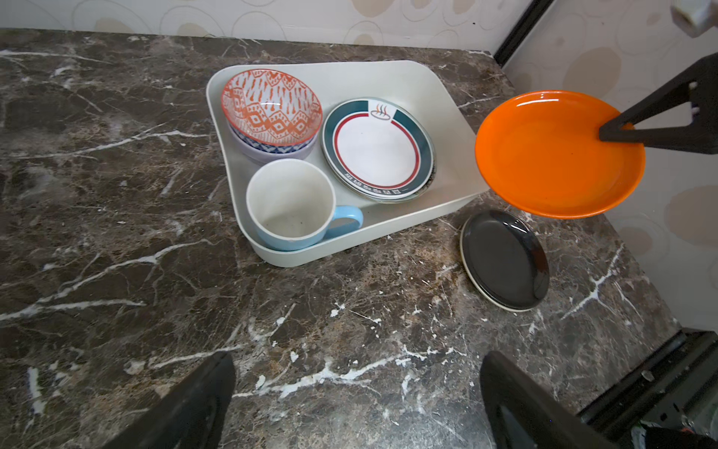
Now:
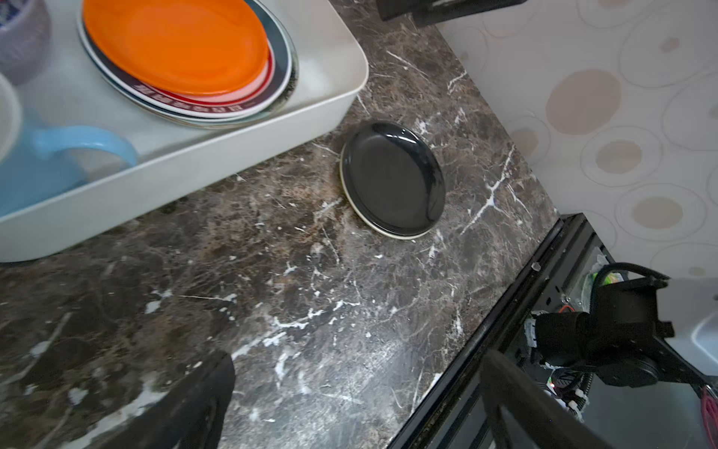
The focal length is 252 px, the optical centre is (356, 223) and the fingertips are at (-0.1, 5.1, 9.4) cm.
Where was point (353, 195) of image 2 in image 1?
[469, 264]
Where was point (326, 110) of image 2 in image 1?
[459, 202]
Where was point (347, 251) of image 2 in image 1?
[459, 308]
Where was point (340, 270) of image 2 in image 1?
[453, 322]
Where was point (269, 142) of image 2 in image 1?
[417, 219]
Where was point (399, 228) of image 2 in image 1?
[505, 299]
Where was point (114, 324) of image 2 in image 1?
[314, 318]
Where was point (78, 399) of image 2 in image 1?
[294, 359]
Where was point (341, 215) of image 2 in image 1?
[456, 278]
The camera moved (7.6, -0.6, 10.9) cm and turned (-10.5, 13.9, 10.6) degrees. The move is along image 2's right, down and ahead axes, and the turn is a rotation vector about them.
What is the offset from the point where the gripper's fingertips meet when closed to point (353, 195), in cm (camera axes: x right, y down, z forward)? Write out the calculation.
Same point in image 1: (469, 264)
Lens distortion: small
Without the rotation = (469, 264) rotated by (10.5, -13.9, -10.6) degrees = (402, 202)
Disparity in x = 402 - 353 = 49 px
Pixels from centre = 402 - 356 = 46 px
Depth = (focal length × move right - pixels from centre × move ahead) / disparity = (252 × 7.6 - 46 × 10.9) / 49 = (1915.2 - 501.4) / 49 = 1413.8 / 49 = 28.9 cm
Right of the camera = (x - centre x) × depth / focal length = (353 - 356) × 28.9 / 252 = -0.3 cm
Down from the camera = (y - centre y) × depth / focal length = (195 - 223) × 28.9 / 252 = -3.2 cm
Offset = (right, down, depth) - fingertips = (-0.3, -3.2, 28.9) - (-0.1, 5.1, 9.4) = (-0.2, -8.3, 19.5) cm
Between the fingers? no
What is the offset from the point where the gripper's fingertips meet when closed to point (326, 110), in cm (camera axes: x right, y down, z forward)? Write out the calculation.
Same point in image 1: (459, 202)
Lens distortion: small
Without the rotation = (459, 202) rotated by (10.5, -13.9, -10.6) degrees = (386, 144)
Disparity in x = 386 - 326 = 60 px
Pixels from centre = 386 - 356 = 30 px
Depth = (focal length × move right - pixels from centre × move ahead) / disparity = (252 × 7.6 - 30 × 10.9) / 60 = (1915.2 - 327) / 60 = 1588.2 / 60 = 26.5 cm
Right of the camera ≈ -3.1 cm
Down from the camera ≈ -11.2 cm
Offset = (right, down, depth) - fingertips = (-3.1, -11.2, 26.5) - (-0.1, 5.1, 9.4) = (-3.0, -16.3, 17.1) cm
Between the fingers? no
